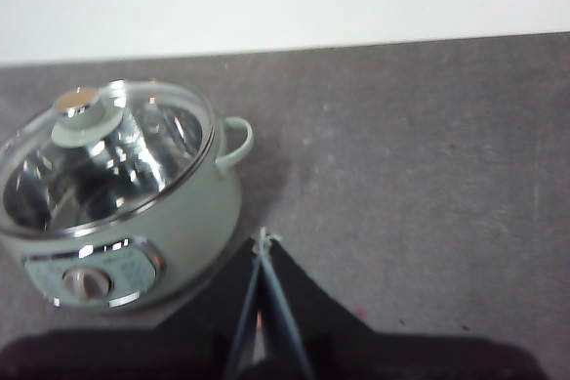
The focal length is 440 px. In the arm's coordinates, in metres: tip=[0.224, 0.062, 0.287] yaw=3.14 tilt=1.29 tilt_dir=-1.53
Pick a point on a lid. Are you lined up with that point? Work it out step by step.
Lid: at (63, 157)
Spot straight below the gripper: below the image
Gap right in the image ≈ -0.255 m
Gap up in the image ≈ 0.310 m
Image right, in the arm's axes = (cos(yaw), sin(yaw)) = (cos(3.14), sin(3.14)) = (-1.000, 0.002)
Image up, in the arm's axes = (-sin(yaw), cos(yaw)) = (-0.002, -1.000)
Move = gap right × image right + gap up × image up = -0.255 × (-1.000, 0.002) + 0.310 × (-0.002, -1.000) = (0.254, -0.311) m
Goal = tip + move = (0.224, 0.062) + (0.254, -0.311) = (0.478, -0.249) m
Distance to move = √(0.254² + (-0.311)²) = 0.402 m
Lined up (within 0.02 m)? 0.402 ≥ 0.02, so no
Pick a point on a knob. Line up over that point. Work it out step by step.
Knob: at (85, 282)
Spot straight below the gripper: below the image
Gap right in the image ≈ -0.182 m
Gap up in the image ≈ 0.145 m
Image right, in the arm's axes = (cos(yaw), sin(yaw)) = (cos(3.14), sin(3.14)) = (-1.000, 0.002)
Image up, in the arm's axes = (-sin(yaw), cos(yaw)) = (-0.002, -1.000)
Move = gap right × image right + gap up × image up = -0.182 × (-1.000, 0.002) + 0.145 × (-0.002, -1.000) = (0.182, -0.145) m
Goal = tip + move = (0.224, 0.062) + (0.182, -0.145) = (0.406, -0.083) m
Distance to move = √(0.182² + (-0.145)²) = 0.233 m
Lined up before the move (within 0.02 m)? 0.233 ≥ 0.02, so no
